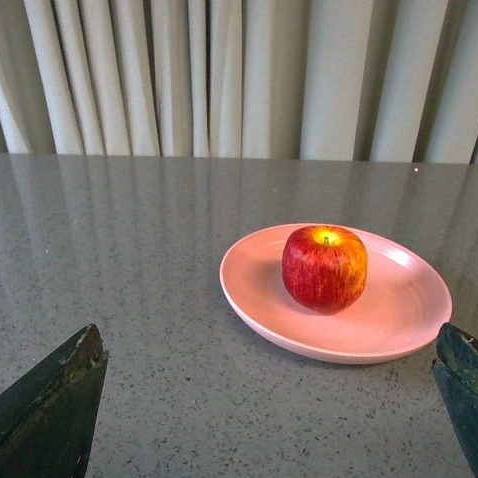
Operator: Determine whether the apple at (326, 268) is wider than 14 cm.
[a] Yes
[b] No
Robot: [b] No
Operator: ok so the plate at (397, 305) and the apple at (326, 268), which one is further away from the camera in this shot
[a] the plate
[b] the apple
Robot: [a] the plate
